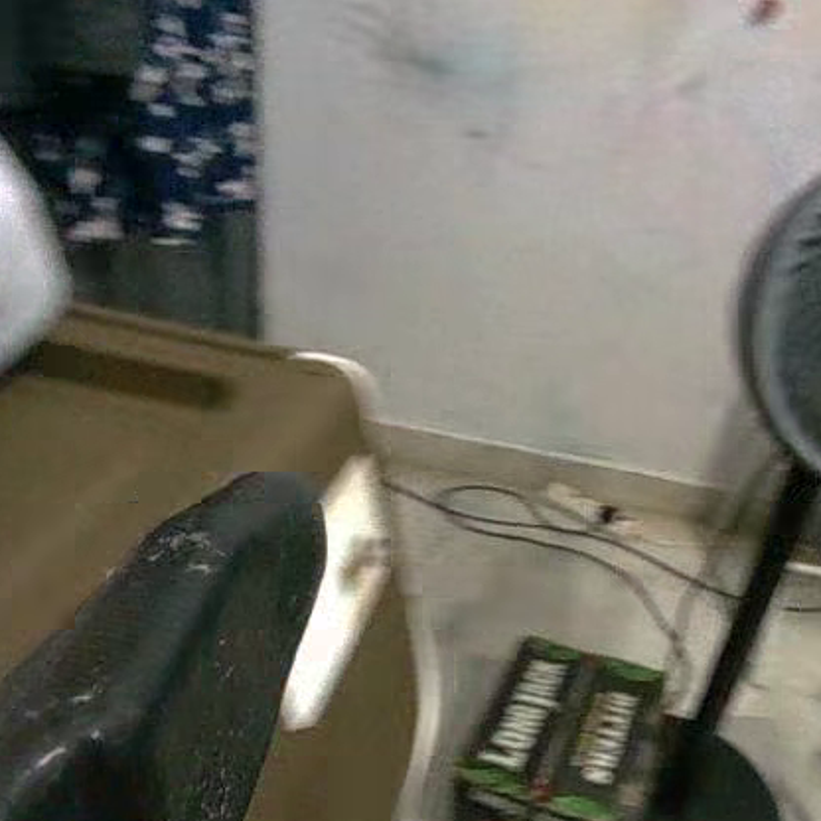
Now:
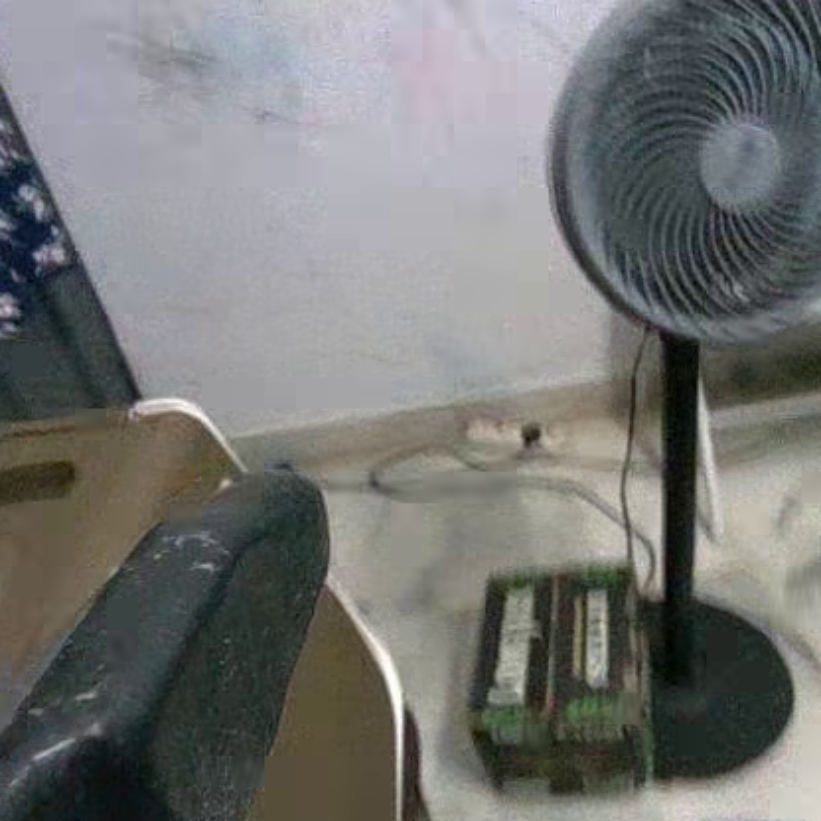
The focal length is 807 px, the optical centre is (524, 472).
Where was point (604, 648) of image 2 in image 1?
[612, 751]
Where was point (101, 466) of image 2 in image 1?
[254, 397]
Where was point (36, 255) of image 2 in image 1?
[221, 185]
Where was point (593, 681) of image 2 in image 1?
[589, 781]
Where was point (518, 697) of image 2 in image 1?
[511, 769]
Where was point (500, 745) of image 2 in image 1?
[477, 810]
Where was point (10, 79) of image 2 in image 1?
[266, 29]
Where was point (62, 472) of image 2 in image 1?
[215, 389]
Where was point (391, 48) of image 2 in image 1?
[613, 112]
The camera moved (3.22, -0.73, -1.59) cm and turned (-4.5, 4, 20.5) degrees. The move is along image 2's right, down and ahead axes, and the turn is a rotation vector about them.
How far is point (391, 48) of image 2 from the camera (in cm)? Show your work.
In image 1: (613, 112)
Lens distortion: small
Without the rotation = (613, 112) rotated by (4.5, -4, -20.5) degrees = (412, 35)
Parallax in x = 412 - 391 = 21 px
Pixels from centre = 412 - 524 = -112 px
Depth = (focal length * move right - pixels from centre * move ahead) / parallax = (807 * 3.22 - (-112) * (-1.59)) / 21 = (2598.54 - 178.08) / 21 = 2420.46 / 21 = 115.3 cm
